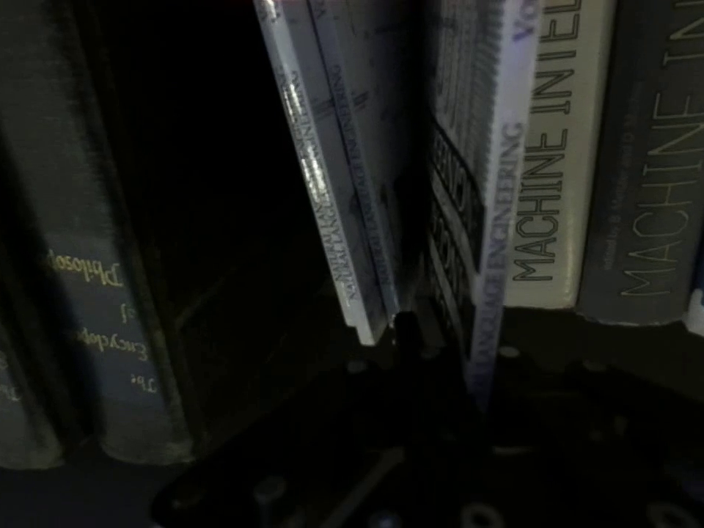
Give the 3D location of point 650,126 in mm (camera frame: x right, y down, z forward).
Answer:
(96, -44, 163)

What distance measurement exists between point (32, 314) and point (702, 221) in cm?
22.7

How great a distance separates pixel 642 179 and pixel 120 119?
0.541 feet

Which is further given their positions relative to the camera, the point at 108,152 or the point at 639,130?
the point at 639,130

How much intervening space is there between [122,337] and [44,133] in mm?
66

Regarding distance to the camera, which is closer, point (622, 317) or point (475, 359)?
point (475, 359)

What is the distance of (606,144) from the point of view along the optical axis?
6.61 inches

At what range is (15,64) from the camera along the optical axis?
0.402 feet

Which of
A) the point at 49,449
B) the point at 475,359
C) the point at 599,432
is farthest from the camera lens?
the point at 49,449

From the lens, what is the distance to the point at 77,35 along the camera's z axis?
119mm

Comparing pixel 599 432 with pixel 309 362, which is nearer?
pixel 599 432

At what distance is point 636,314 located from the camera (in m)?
0.195

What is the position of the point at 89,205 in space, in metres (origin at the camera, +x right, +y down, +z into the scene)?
(-0.073, -0.016, 0.138)

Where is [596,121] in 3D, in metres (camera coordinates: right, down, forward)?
(0.080, -0.047, 0.166)

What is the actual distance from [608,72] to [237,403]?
0.589 ft

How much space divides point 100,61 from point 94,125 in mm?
16

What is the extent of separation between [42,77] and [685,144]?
0.620ft

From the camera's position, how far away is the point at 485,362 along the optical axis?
0.114m

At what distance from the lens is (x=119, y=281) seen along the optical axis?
149 millimetres

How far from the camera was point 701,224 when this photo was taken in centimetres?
17.5

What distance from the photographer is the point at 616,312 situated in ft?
0.643

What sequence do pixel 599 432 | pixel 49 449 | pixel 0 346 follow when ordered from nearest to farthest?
1. pixel 599 432
2. pixel 0 346
3. pixel 49 449

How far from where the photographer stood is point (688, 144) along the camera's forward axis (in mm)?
164
